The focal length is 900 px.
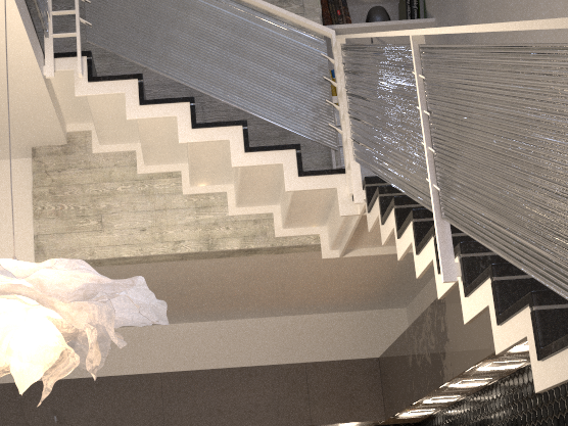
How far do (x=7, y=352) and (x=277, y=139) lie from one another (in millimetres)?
3399

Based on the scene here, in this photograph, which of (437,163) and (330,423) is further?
(330,423)

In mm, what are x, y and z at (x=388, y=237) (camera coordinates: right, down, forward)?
(511, 125, 4540)

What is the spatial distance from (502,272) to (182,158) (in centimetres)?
341

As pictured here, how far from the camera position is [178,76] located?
5372 millimetres

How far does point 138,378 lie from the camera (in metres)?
7.32

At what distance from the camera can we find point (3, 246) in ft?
19.8

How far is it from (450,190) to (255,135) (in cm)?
313

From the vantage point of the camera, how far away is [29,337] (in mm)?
3278

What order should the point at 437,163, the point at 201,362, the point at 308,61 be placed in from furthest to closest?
the point at 201,362 → the point at 308,61 → the point at 437,163

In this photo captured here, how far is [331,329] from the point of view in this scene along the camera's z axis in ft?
26.1

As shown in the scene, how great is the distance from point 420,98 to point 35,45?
2.48 meters

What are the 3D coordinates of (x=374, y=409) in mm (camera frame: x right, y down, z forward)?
(747, 1605, 7393)

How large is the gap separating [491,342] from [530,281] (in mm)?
1804

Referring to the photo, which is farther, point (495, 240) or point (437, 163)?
point (437, 163)

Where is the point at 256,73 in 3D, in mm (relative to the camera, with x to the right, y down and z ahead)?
(-163, -805, 5415)

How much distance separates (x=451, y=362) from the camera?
5.44m

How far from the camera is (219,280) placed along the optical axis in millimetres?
6664

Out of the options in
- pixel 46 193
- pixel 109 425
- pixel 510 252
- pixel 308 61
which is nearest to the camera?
pixel 510 252

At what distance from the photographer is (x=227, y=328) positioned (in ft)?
25.9

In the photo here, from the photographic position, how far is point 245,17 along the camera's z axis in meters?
5.53

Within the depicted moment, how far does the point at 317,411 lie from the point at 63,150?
2.97 m

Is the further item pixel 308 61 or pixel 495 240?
pixel 308 61
